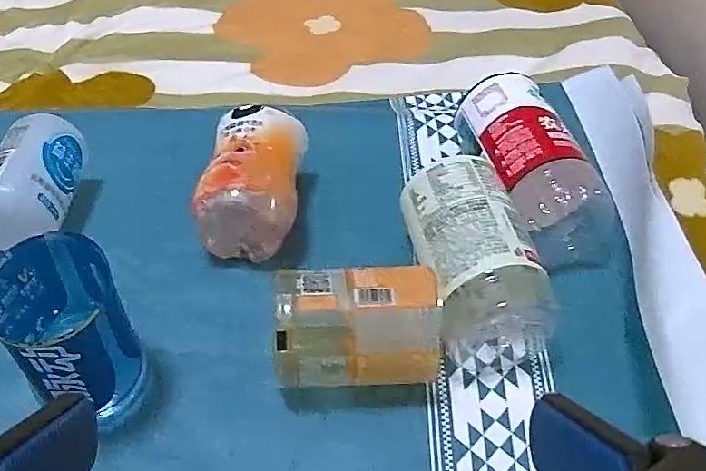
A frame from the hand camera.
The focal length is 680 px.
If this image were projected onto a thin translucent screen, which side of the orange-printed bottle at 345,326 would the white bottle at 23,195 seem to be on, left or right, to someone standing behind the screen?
right
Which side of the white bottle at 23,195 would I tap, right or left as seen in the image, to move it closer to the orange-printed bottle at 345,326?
left
